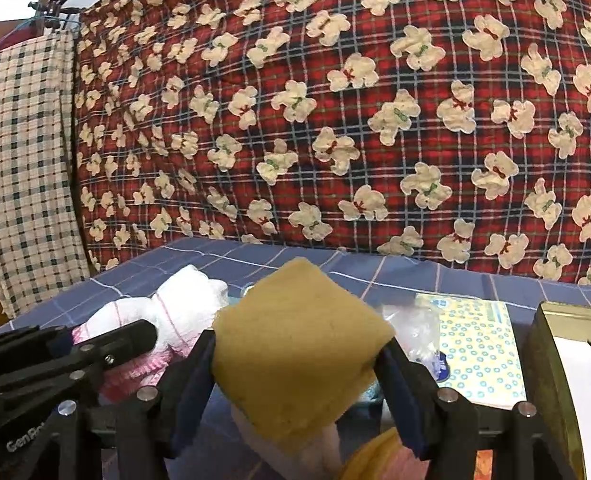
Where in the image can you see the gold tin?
(549,360)

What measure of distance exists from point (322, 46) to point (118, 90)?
54.5 centimetres

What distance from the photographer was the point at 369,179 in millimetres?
429

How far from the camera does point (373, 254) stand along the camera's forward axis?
468mm

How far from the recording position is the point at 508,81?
11.31 inches

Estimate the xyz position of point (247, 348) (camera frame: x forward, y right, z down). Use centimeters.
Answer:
(10.2, -1.8, 4.0)

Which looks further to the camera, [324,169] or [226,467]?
[324,169]

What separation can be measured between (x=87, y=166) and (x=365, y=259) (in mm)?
878

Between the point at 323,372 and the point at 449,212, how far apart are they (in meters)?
0.385

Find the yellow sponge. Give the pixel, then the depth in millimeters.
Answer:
(296, 345), 100 millimeters

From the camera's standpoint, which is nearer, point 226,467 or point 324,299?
point 324,299

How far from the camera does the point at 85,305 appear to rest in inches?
13.58

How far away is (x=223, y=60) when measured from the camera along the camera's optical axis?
1.483 ft

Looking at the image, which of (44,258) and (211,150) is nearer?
(211,150)

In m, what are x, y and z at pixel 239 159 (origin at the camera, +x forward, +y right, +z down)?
(0.509, -0.101, -0.146)

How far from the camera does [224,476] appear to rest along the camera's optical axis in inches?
5.39

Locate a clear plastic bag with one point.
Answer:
[411, 326]

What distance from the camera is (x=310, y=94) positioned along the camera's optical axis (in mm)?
413

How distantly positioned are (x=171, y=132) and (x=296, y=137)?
0.955 feet

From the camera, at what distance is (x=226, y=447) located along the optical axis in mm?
159
